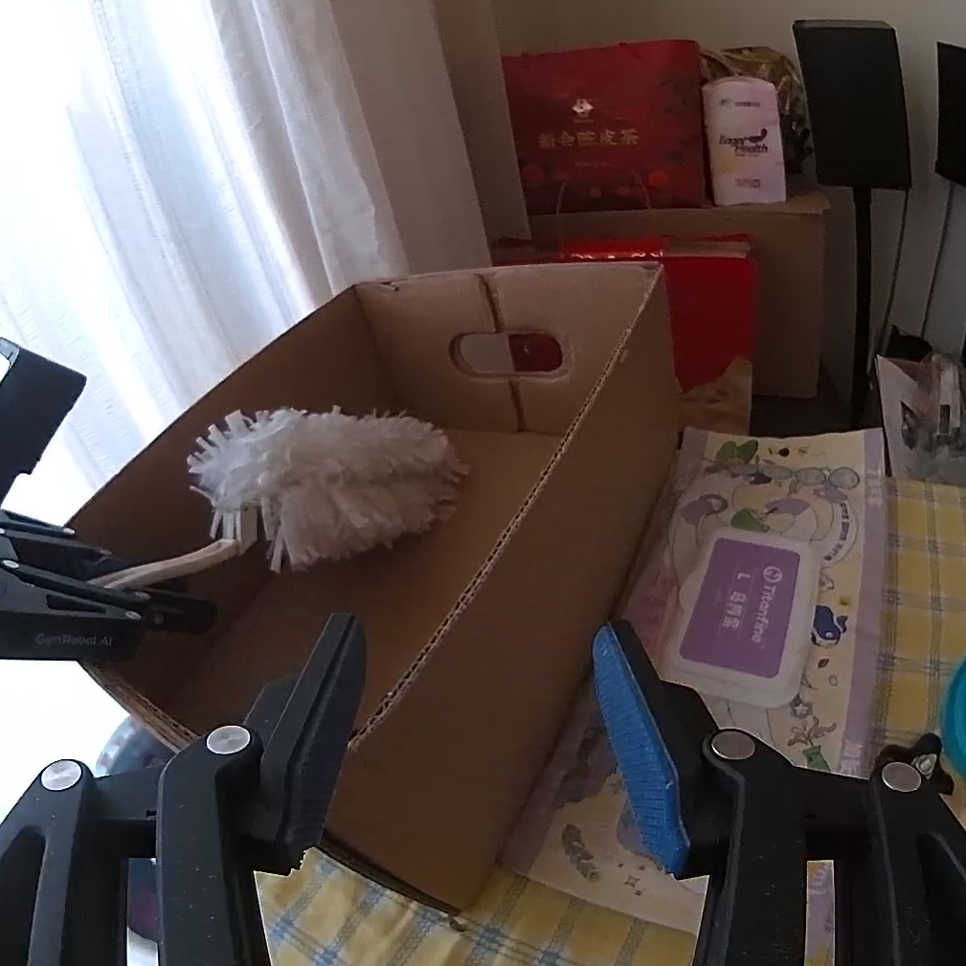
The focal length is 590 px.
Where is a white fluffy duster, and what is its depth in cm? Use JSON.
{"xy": [331, 485], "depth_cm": 32.8}
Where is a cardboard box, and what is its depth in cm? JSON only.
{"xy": [481, 616], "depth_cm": 16.9}
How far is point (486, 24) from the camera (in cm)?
52.4
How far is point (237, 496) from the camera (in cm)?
29.2
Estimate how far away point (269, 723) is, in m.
0.080
